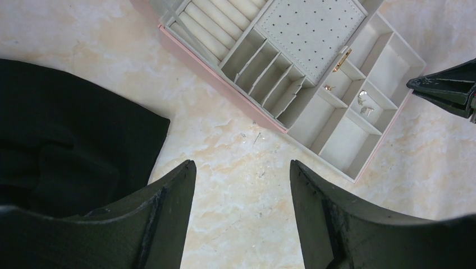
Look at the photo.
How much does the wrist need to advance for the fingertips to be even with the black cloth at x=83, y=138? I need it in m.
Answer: About 0.078 m.
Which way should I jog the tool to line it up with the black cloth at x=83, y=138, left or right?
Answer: Left, as far as I can tell.
